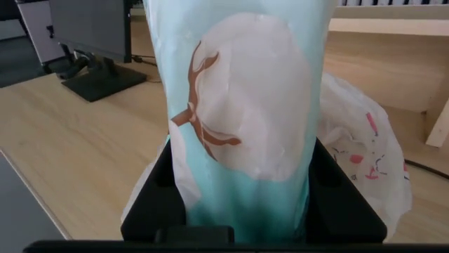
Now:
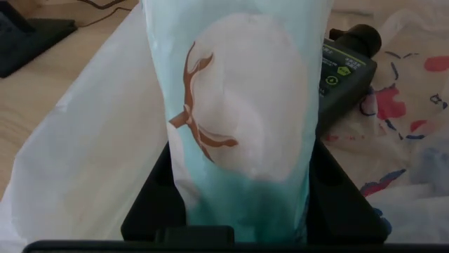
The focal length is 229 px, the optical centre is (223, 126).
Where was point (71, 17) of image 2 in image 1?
[146, 72]
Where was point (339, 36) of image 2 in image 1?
hidden
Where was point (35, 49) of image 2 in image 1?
[116, 88]
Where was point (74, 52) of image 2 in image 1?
[143, 98]
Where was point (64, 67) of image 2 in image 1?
[134, 106]
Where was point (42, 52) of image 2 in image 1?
[120, 91]
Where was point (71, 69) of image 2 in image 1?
[139, 109]
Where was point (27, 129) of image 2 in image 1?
[104, 140]
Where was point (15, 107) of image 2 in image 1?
[97, 124]
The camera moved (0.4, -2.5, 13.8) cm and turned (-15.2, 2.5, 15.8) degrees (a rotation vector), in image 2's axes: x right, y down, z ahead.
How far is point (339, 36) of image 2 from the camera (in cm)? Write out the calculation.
Match in image 1: hidden, so can't triangulate
Estimated depth: about 19.4 cm
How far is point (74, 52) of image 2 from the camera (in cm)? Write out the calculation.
Match in image 1: (143, 98)
Lens distortion: small
Without the rotation = (143, 98) rotated by (15.2, -2.5, -15.8) degrees = (113, 59)
Disparity in x = 113 - 74 = 39 px
Pixels from centre = 113 - 223 = -110 px
Depth = (focal length * move right - pixels from centre * move ahead) / disparity = (229 * 0.4 - (-110) * 13.8) / 39 = (91.6 - (-1518)) / 39 = 1609.6 / 39 = 41.3 cm
